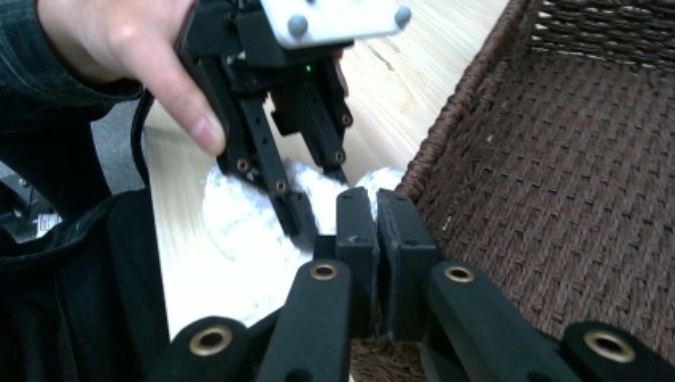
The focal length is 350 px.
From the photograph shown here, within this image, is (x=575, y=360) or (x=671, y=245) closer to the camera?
(x=575, y=360)

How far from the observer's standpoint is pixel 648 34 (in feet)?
0.90

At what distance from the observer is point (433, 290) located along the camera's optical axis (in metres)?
0.07

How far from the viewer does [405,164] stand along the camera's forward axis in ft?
0.94

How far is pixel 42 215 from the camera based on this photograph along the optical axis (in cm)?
109.2

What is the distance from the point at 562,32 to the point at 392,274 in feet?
1.08

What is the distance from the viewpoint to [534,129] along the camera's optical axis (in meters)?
0.28

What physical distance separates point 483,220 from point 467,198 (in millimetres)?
20

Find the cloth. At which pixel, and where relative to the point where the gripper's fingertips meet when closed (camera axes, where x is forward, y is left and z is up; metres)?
(241, 215), offset (0.086, 0.064, -0.008)

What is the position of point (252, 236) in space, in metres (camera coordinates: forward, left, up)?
(0.199, 0.049, -0.026)

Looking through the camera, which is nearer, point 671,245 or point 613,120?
point 671,245

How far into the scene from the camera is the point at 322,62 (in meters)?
0.19

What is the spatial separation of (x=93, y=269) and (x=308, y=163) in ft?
0.68

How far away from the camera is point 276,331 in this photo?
0.176 ft

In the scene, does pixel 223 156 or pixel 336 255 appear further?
pixel 223 156

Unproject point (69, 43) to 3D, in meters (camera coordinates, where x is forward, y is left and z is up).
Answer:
(0.198, 0.155, 0.085)

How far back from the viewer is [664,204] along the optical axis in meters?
0.23

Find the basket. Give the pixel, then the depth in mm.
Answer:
[559,159], 258 mm

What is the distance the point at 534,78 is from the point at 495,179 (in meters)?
0.11
